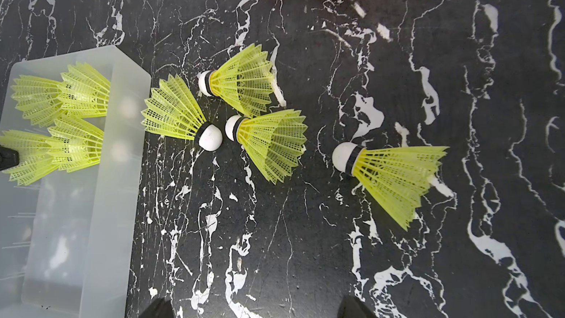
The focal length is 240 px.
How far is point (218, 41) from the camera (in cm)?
29.8
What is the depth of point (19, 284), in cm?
32.6
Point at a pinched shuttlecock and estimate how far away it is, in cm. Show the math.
Location: (393, 172)
Opposite edges: (341, 143), (428, 189)
Apparent size = sqrt((428 - 341)^2 + (189 - 143)^2) = 98 px
Physical size: about 7.6 cm
Depth = focal length * physical size / apparent size = 240 * 7.6 / 98 = 18.6 cm
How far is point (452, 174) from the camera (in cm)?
20.9
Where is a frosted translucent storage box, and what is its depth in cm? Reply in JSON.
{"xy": [47, 291], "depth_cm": 31.5}
